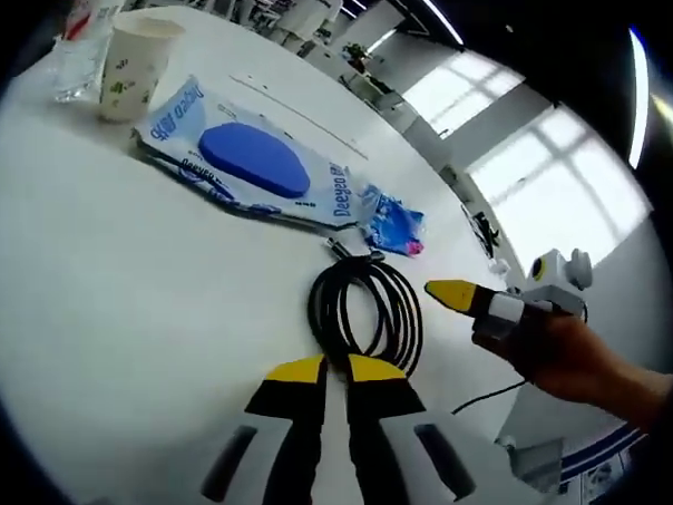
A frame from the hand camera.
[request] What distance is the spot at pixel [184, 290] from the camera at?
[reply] around 4.3 in
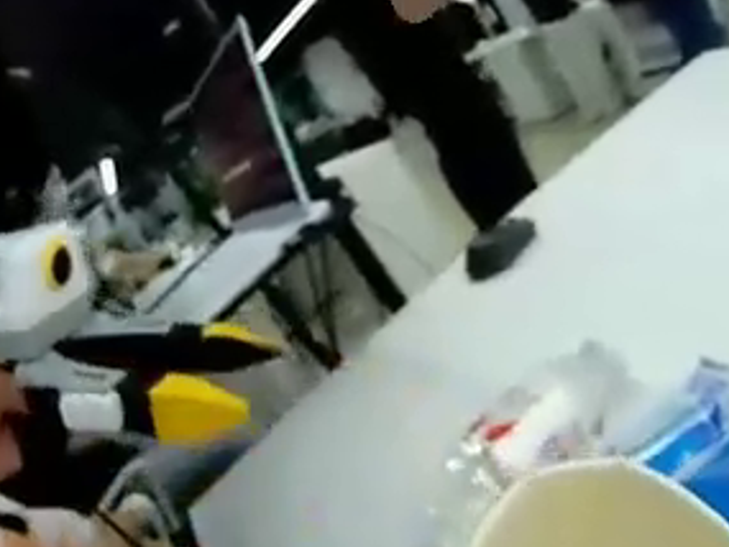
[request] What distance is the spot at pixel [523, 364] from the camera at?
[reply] around 16.0 in
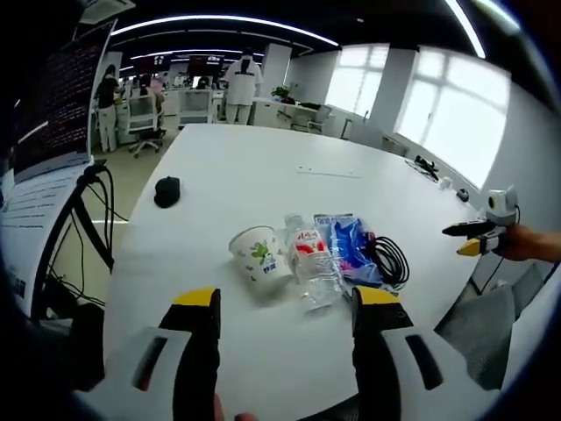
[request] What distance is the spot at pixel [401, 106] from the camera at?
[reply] around 85.5 in
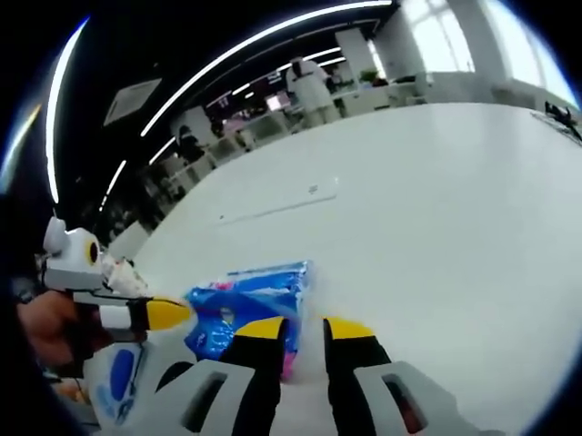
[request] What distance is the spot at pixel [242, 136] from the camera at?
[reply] around 96.7 in
